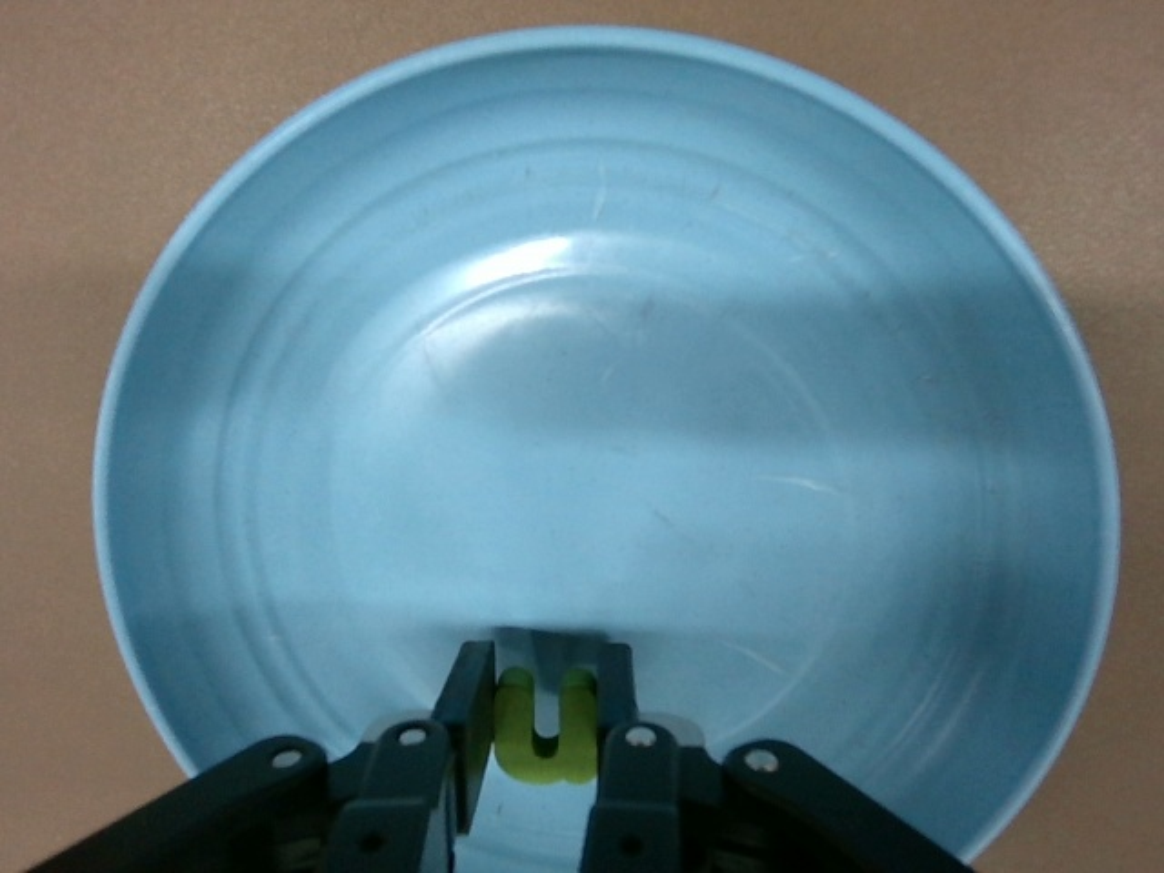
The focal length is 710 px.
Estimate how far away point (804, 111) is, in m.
0.117
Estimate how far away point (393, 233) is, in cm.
14.4
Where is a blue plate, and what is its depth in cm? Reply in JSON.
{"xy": [601, 364], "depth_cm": 15.0}
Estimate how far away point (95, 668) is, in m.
0.183
